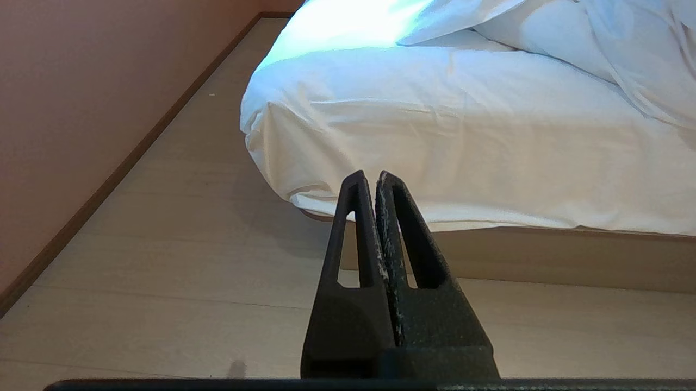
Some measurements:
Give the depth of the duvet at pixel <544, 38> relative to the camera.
63.6 cm
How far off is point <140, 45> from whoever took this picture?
136.7 cm
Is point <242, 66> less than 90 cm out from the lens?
no
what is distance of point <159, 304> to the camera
93.5 cm
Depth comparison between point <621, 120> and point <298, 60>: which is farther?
point <298, 60>
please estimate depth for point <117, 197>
123.5 cm
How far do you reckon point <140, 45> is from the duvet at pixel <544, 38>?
141.3 cm
